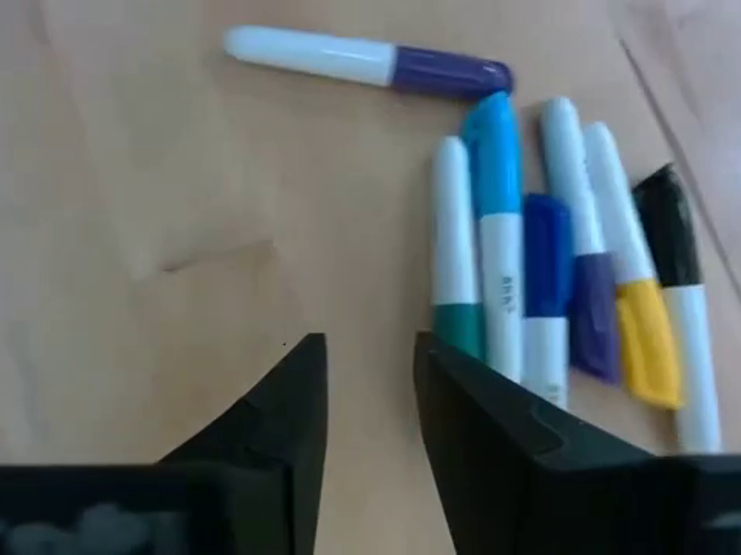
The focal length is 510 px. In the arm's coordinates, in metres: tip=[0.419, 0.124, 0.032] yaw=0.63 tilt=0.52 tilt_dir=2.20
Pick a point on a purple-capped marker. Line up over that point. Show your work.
Purple-capped marker: at (366, 62)
Where the gripper would land: (367, 361)
Gap right in the picture ≈ 0.000 m
Gap up in the picture ≈ 0.088 m
Picture right, in the arm's axes = (cos(yaw), sin(yaw)) = (cos(0.63), sin(0.63)) = (0.808, 0.589)
Picture up, in the arm's axes = (-sin(yaw), cos(yaw)) = (-0.589, 0.808)
Move = gap right × picture right + gap up × picture up = 0.000 × (0.808, 0.589) + 0.088 × (-0.589, 0.808) = (-0.052, 0.071) m
New position = tip + move = (0.419, 0.124) + (-0.052, 0.071) = (0.367, 0.195) m
Length of the move = √((-0.052)² + 0.071²) = 0.088 m
Lined up already (within 0.02 m)? 0.088 ≥ 0.02, so no
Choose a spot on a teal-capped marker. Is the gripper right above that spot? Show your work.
Teal-capped marker: at (460, 264)
Where the gripper would land: (367, 361)
Gap right in the picture ≈ 0.026 m
Gap up in the picture ≈ 0.028 m
Picture right, in the arm's axes = (cos(yaw), sin(yaw)) = (cos(0.63), sin(0.63)) = (0.808, 0.589)
Picture up, in the arm's axes = (-sin(yaw), cos(yaw)) = (-0.589, 0.808)
Move = gap right × picture right + gap up × picture up = 0.026 × (0.808, 0.589) + 0.028 × (-0.589, 0.808) = (0.005, 0.038) m
New position = tip + move = (0.419, 0.124) + (0.005, 0.038) = (0.424, 0.162) m
Length of the move = √(0.005² + 0.038²) = 0.038 m
Lined up (within 0.02 m)? 0.038 ≥ 0.02, so no
